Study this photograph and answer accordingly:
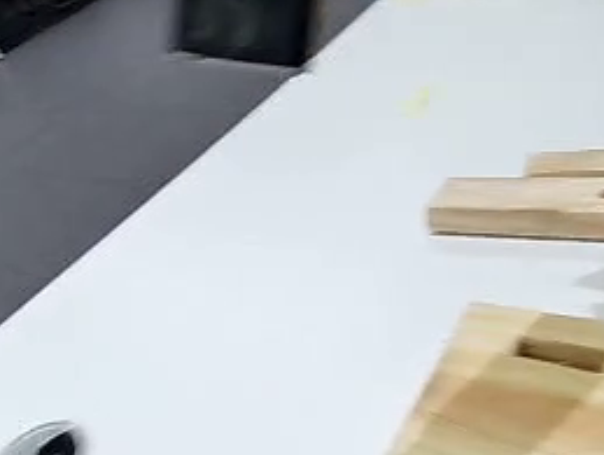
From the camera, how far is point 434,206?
0.46m

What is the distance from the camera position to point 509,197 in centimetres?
43.4

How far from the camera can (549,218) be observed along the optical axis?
409mm

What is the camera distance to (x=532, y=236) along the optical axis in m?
0.42

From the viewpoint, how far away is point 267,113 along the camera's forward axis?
0.79 m

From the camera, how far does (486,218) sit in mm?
435
